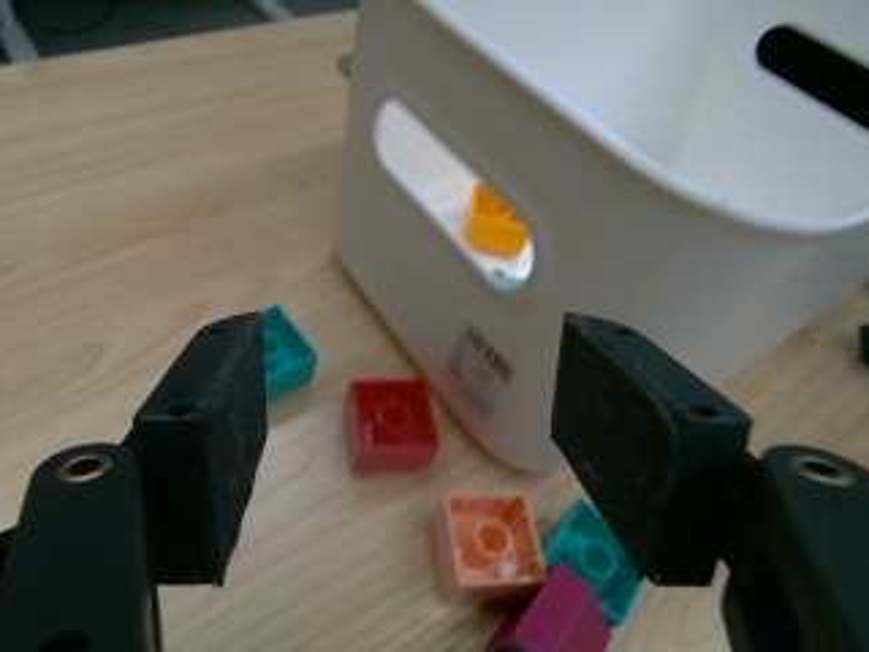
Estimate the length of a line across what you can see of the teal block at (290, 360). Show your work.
Real size: about 3.2 cm
Endpoints: (290, 316), (290, 392)
Apparent size = 392 - 316 = 76 px
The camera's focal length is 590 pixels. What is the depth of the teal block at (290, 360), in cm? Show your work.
Depth = focal length * real size / apparent size = 590 * 3.2 / 76 = 24.8 cm
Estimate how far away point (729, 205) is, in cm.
12.6
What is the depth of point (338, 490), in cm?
23.1
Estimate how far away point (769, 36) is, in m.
0.327
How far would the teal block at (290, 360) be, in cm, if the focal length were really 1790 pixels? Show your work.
Depth = focal length * real size / apparent size = 1790 * 3.2 / 76 = 75.4 cm
